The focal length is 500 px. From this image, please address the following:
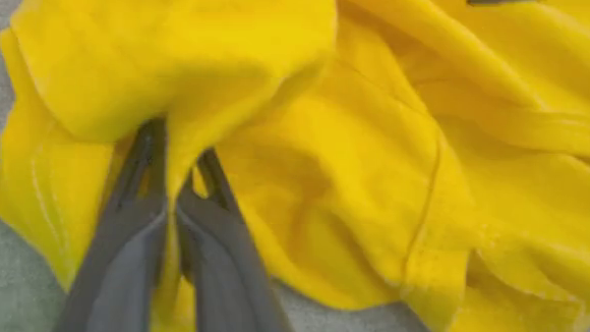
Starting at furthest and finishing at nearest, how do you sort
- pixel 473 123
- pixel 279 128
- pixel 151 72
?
pixel 473 123
pixel 279 128
pixel 151 72

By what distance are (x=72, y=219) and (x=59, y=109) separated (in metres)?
0.022

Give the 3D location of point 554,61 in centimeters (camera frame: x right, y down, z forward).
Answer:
(7.3, -3.1, 16.3)

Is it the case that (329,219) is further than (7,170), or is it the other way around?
(329,219)

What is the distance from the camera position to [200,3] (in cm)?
8.9

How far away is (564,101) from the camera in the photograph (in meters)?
0.163

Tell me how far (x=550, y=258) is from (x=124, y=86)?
0.337 ft

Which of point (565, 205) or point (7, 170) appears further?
point (565, 205)

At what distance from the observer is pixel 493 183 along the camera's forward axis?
15.2 cm

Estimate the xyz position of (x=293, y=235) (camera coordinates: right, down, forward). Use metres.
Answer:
(-0.001, 0.016, 0.123)

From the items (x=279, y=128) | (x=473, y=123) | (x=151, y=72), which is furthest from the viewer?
(x=473, y=123)

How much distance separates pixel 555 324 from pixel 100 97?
120 millimetres

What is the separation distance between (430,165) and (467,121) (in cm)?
3.4

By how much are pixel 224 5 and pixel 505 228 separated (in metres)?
0.083

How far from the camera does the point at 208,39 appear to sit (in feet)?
0.281

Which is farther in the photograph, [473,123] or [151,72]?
[473,123]

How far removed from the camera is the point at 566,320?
140mm

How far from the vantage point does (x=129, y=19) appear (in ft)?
0.296

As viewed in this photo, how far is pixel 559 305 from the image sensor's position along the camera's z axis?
0.447 feet

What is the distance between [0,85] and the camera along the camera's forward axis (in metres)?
0.112

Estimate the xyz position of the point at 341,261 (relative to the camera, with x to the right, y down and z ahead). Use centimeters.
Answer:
(0.9, 2.1, 12.3)

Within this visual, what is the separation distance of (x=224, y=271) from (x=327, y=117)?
0.210ft

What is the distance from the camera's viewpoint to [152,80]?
85 mm
